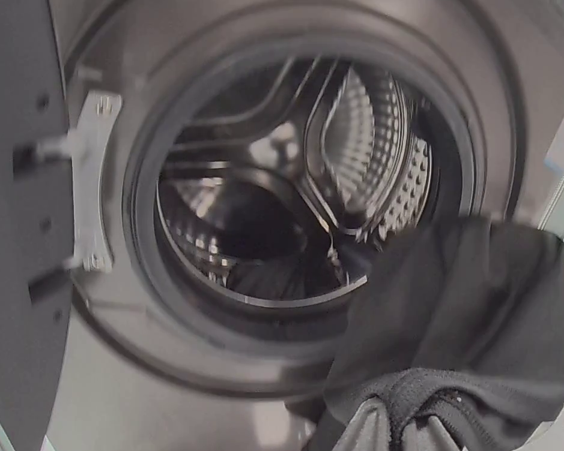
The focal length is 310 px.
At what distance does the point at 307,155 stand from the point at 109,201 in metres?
0.353

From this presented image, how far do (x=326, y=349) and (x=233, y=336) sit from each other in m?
0.105

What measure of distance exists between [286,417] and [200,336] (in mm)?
196

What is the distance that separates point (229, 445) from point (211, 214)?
36.5cm

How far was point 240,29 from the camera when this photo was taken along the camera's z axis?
18.9 centimetres

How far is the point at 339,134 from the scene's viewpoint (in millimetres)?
533

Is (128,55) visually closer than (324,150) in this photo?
Yes

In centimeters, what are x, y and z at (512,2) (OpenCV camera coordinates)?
(17.7, -19.9, 18.1)

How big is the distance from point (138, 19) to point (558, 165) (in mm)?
438

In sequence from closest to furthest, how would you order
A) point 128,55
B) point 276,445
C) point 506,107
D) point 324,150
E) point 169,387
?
point 128,55
point 506,107
point 169,387
point 276,445
point 324,150

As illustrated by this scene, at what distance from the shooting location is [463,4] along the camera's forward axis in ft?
0.613

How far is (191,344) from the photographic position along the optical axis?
0.300 m

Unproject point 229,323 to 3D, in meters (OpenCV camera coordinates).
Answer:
(-0.056, 0.099, 0.322)

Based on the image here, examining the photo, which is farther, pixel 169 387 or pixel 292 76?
pixel 292 76

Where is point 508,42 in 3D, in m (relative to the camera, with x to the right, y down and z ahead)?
(0.183, -0.168, 0.199)

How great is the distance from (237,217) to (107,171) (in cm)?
36.3

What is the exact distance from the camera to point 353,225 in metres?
0.629

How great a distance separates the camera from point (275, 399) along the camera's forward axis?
1.162 ft

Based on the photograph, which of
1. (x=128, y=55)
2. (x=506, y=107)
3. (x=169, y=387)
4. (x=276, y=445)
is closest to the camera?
(x=128, y=55)

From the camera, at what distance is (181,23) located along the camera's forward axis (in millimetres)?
183

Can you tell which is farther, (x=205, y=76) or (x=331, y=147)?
(x=331, y=147)

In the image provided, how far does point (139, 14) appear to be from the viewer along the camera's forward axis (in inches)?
6.89

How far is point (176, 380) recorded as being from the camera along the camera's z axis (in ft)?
1.032
